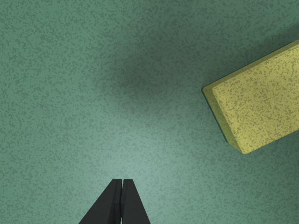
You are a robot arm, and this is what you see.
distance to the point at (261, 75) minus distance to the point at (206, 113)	-4.3 cm
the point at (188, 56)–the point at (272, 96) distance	8.4 cm
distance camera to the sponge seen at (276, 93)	17.1 cm
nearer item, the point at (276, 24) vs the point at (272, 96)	the point at (272, 96)
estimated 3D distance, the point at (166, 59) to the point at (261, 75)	8.7 cm
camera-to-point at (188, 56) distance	20.5 cm
